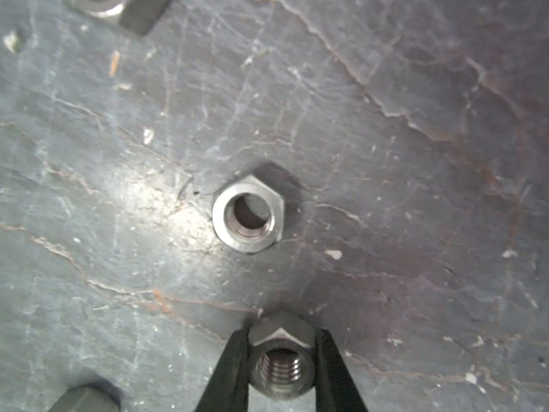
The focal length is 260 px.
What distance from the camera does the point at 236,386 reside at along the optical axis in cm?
6.8

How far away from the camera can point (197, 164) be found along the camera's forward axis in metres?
0.086

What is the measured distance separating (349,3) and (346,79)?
18 millimetres

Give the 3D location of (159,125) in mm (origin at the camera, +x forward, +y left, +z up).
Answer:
(84, 36, 24)

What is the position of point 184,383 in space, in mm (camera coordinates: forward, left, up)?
(110, 36, -67)

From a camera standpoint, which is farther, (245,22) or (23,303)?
(23,303)

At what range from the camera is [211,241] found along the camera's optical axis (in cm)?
9.3

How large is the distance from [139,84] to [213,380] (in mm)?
82

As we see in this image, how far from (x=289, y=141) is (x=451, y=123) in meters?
0.049

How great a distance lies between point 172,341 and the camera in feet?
0.345

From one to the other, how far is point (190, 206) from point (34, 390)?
0.351 ft

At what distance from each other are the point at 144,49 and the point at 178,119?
2.0cm

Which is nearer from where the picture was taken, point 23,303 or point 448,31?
point 448,31

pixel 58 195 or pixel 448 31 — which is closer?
pixel 448 31

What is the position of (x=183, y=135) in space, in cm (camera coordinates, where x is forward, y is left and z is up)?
(8.4, 2.9, 2.1)

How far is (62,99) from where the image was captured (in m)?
0.084

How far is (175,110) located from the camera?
3.26 inches

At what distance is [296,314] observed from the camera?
98 mm

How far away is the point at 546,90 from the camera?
0.239 feet

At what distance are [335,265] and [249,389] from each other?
43 mm

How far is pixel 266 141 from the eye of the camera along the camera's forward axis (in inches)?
3.27
